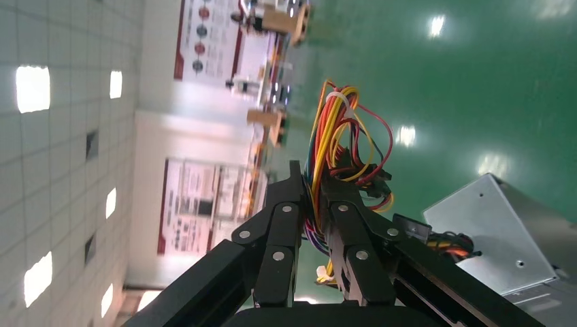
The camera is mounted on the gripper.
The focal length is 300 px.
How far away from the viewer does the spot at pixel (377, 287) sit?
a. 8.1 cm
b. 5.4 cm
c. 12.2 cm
a.
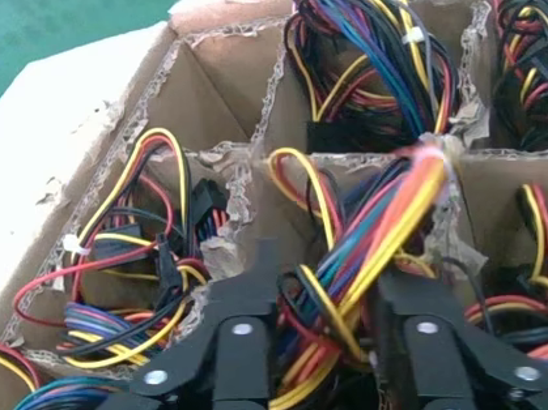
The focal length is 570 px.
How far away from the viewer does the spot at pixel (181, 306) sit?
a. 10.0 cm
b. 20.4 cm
b.
